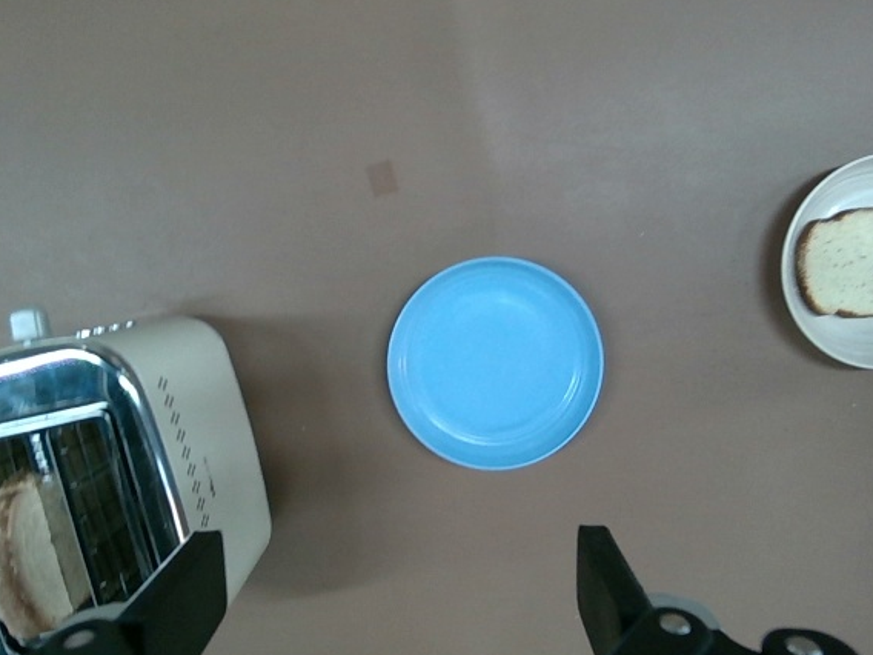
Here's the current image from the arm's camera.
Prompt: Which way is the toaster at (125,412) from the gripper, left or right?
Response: left

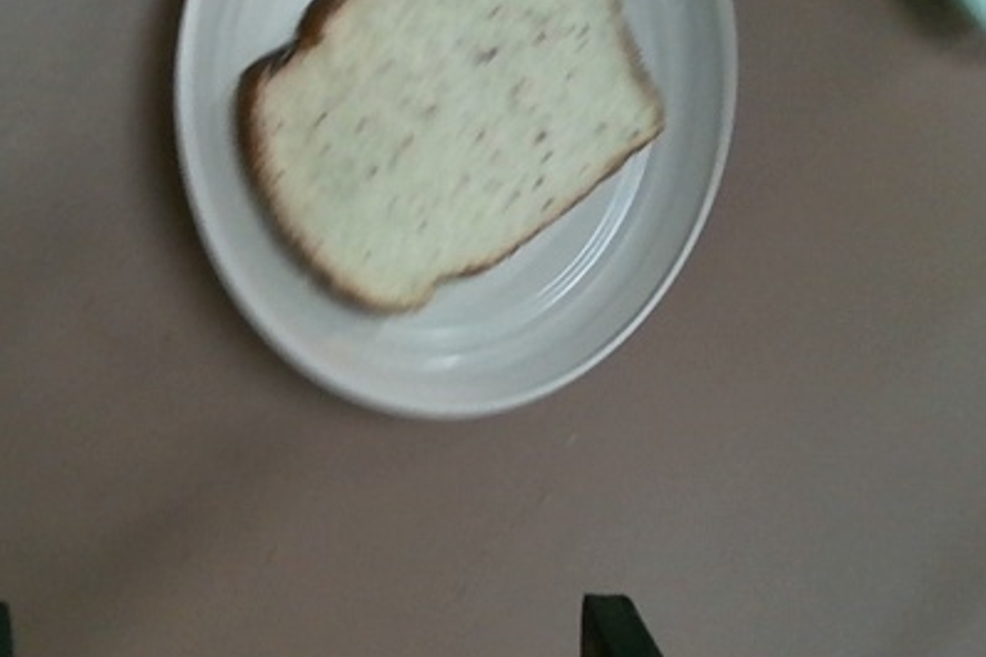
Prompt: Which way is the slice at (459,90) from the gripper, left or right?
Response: right

